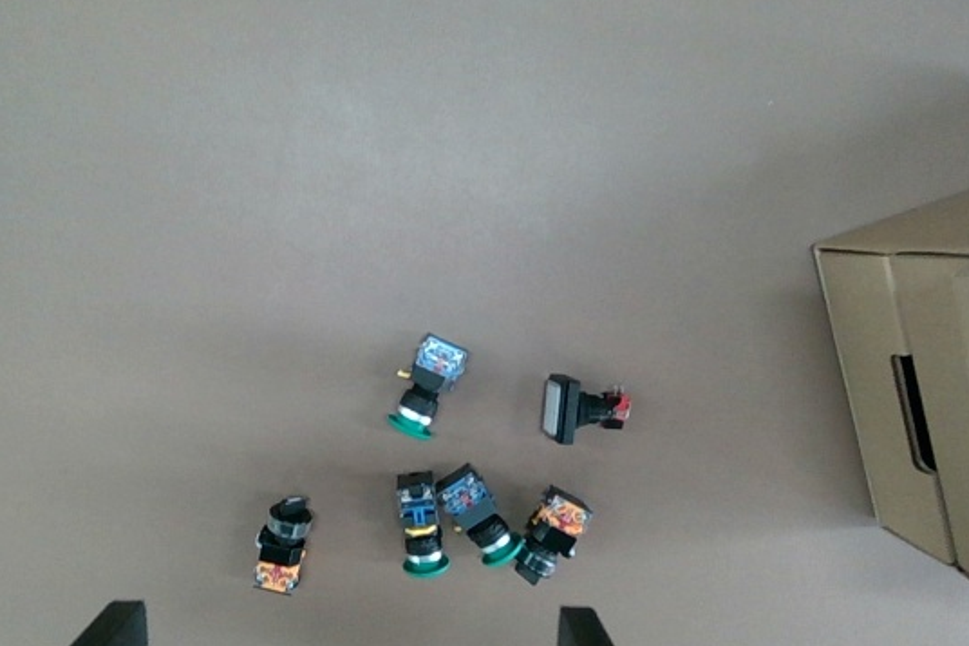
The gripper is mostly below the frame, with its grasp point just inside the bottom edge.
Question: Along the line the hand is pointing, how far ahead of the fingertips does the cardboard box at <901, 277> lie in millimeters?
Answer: ~286mm

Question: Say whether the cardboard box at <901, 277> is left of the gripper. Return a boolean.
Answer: false

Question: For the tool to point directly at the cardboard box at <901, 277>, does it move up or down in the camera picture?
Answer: up

